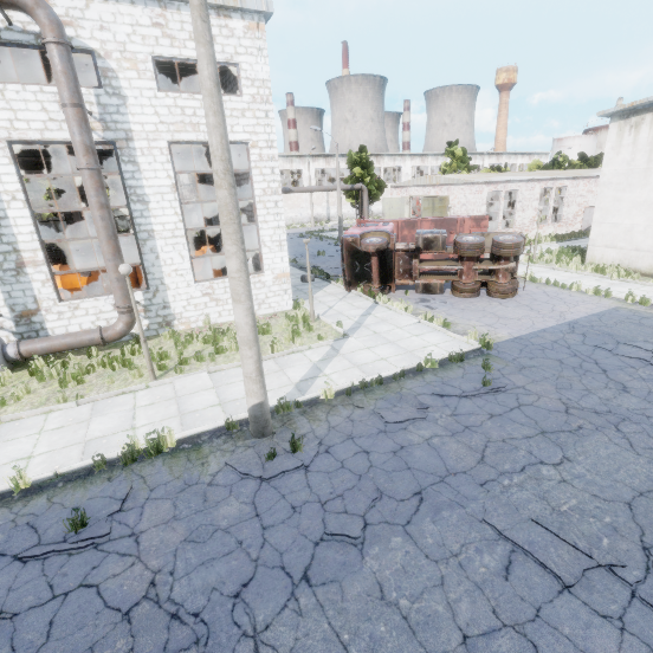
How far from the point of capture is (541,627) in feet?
14.5

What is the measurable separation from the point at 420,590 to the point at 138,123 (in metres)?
15.3

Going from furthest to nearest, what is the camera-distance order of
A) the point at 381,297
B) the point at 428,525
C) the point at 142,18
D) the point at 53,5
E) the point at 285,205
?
the point at 285,205 → the point at 381,297 → the point at 142,18 → the point at 53,5 → the point at 428,525

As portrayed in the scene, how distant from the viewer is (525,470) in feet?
22.5

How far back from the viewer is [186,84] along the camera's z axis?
23.5m

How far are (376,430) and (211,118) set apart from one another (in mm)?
6782

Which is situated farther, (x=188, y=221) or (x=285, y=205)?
(x=285, y=205)

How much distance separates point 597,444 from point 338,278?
50.2 ft

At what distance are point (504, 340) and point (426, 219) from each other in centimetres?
1151

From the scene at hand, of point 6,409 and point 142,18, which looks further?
point 142,18

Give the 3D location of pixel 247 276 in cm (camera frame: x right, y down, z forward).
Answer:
(-148, -97, 734)

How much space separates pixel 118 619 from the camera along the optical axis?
503cm

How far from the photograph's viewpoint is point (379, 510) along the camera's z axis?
248 inches

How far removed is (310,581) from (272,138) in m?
14.8

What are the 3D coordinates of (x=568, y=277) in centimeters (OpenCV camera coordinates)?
(1307, -267, 1975)

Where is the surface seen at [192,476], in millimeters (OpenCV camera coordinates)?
(-2583, 2897, 7470)

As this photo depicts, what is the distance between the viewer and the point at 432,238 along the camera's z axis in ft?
55.8

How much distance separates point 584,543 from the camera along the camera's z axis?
210 inches

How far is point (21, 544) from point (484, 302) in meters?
16.4

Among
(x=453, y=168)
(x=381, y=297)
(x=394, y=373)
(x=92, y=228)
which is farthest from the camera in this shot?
(x=453, y=168)

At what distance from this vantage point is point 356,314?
1607cm

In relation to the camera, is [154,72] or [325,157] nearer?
[154,72]

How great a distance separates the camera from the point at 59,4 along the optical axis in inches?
458
